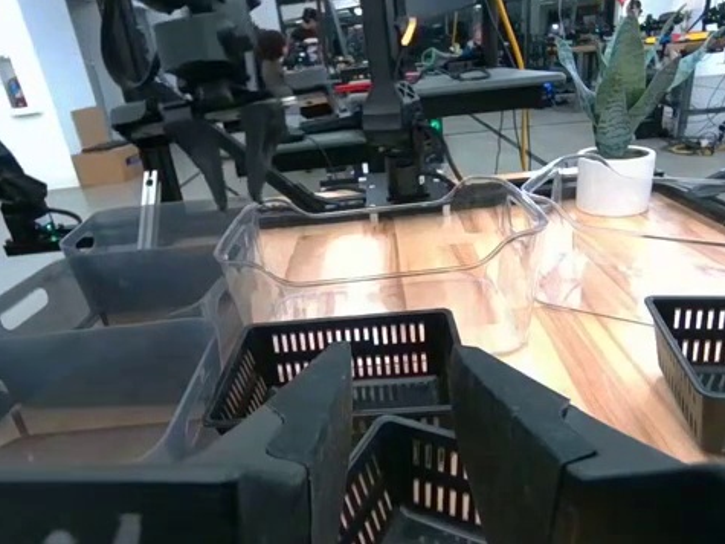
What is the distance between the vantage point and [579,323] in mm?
434

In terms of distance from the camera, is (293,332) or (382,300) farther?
(382,300)

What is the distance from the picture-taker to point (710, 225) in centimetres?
59.8

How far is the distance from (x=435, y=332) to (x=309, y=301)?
0.639 feet

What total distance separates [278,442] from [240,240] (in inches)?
15.79

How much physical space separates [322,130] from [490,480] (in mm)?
1091

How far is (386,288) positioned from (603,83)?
1.201ft

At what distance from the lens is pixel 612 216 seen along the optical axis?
25.57 inches

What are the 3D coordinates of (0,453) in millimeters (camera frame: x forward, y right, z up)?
(361, -268, -134)

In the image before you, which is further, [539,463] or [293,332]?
[293,332]

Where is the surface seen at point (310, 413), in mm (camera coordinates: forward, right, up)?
(71, -8, -20)

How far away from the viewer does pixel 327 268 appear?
0.599 metres

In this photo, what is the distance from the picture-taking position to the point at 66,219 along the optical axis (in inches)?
30.60

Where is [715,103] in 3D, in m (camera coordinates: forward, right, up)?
(3.659, 2.625, 1.255)

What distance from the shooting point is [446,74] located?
1.232 m

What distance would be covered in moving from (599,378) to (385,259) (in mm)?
299

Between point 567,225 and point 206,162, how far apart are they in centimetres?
44.6

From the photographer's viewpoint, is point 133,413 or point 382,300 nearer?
point 133,413

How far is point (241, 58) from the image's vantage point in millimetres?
373

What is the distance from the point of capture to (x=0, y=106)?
147.63 inches

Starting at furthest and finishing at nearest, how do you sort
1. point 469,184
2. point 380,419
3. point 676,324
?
point 469,184
point 676,324
point 380,419

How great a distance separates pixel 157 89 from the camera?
0.400 metres

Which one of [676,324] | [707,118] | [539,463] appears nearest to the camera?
[539,463]
